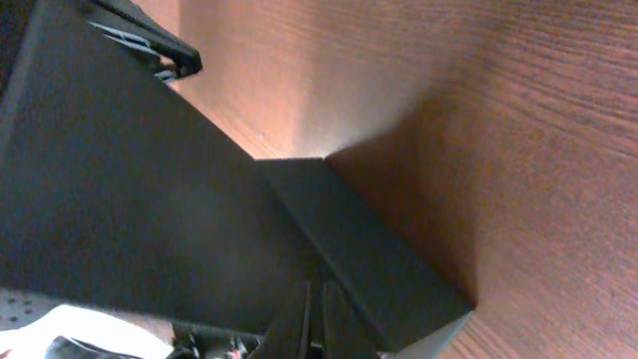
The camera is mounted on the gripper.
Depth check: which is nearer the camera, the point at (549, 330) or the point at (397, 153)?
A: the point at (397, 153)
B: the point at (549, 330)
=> B
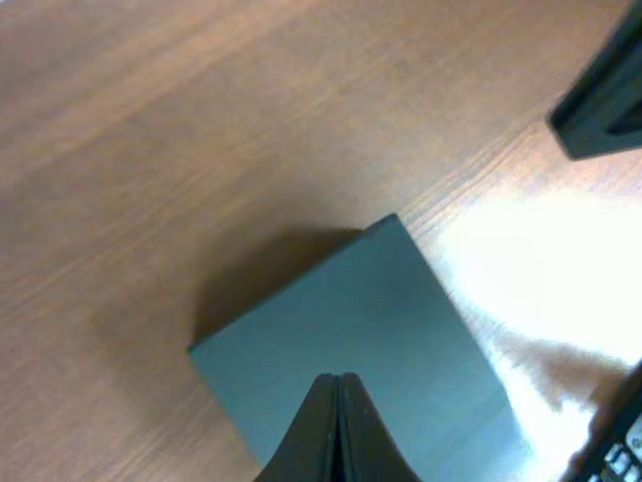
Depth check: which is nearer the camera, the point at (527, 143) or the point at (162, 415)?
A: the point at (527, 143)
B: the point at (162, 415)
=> B
